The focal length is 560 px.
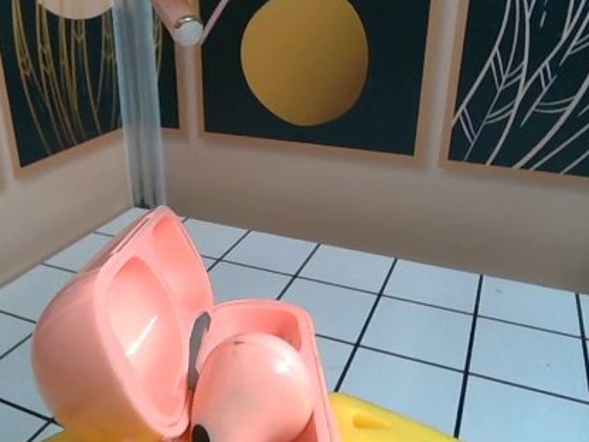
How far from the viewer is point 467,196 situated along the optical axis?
72.8 centimetres

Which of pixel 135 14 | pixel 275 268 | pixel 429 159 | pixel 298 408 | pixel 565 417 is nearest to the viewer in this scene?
pixel 298 408

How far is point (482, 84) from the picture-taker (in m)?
0.677

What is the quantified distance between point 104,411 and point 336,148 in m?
0.723

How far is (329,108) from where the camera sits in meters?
0.752

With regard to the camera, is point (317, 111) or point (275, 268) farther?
point (317, 111)

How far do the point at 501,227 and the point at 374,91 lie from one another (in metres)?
0.234

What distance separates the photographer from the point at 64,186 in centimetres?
73.2

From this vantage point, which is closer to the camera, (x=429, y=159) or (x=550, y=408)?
(x=550, y=408)

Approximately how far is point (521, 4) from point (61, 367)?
2.243ft

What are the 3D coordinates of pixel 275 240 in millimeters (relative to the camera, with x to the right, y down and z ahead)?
(-26, 25, 747)

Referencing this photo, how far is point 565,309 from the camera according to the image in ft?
2.030

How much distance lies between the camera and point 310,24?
720 millimetres

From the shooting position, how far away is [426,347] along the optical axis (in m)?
0.546

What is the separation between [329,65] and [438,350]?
38.5cm

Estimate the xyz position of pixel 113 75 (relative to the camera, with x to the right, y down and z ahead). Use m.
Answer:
(-0.264, -0.212, 0.797)

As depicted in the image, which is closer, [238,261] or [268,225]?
[238,261]

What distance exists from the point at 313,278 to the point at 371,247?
6.42 inches

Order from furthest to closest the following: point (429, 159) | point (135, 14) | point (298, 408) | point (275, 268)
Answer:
1. point (135, 14)
2. point (429, 159)
3. point (275, 268)
4. point (298, 408)

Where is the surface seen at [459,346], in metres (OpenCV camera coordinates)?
(0.157, 0.120, 0.551)

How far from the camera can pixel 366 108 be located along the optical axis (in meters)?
0.736

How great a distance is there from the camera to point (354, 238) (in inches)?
31.56
